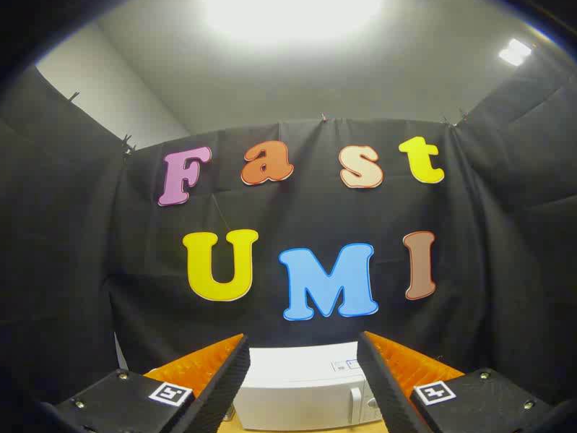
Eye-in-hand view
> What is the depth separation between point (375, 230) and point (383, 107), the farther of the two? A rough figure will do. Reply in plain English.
Just about 130 cm.
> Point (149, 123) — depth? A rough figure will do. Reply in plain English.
Around 177 cm.
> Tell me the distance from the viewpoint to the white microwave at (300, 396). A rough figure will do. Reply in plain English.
The white microwave at (300, 396) sits about 41 cm away.
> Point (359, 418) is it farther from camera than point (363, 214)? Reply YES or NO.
NO
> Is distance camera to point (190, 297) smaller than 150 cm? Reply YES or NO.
YES
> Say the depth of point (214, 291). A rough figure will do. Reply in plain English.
The depth is 82 cm.
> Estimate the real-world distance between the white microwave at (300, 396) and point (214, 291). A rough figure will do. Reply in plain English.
I get 54 cm.
